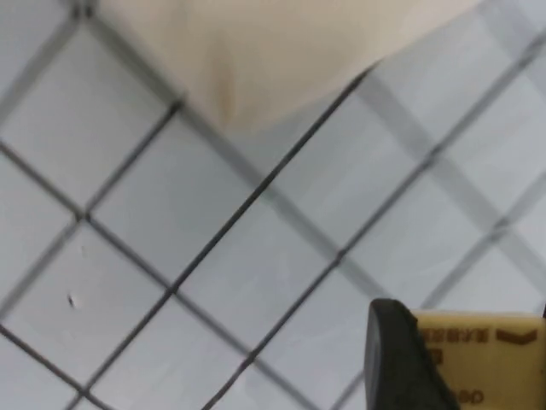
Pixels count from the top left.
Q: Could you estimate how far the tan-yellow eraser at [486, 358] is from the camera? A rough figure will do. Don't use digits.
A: ten centimetres
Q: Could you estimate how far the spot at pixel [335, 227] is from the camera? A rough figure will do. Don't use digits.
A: twenty-one centimetres
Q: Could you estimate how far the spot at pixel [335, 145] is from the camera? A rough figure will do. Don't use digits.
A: twenty-one centimetres
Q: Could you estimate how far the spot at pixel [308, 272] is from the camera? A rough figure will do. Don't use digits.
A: twenty-one centimetres
